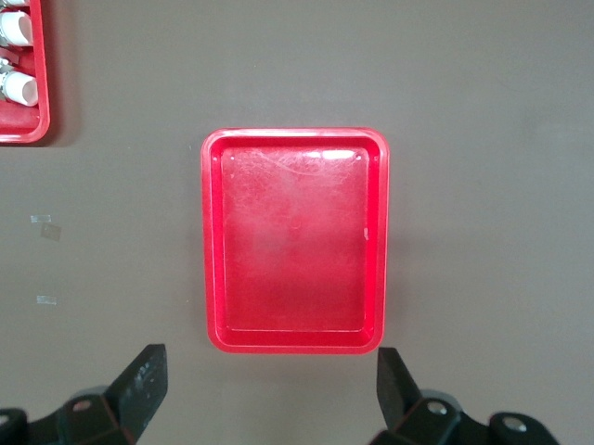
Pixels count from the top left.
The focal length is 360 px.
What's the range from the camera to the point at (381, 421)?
23.1 inches
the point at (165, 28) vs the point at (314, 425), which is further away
The point at (314, 425)
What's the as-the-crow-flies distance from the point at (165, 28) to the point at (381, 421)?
27.3 inches
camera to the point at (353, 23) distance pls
19.9 inches
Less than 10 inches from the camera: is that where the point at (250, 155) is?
No
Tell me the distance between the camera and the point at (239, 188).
21.2 inches
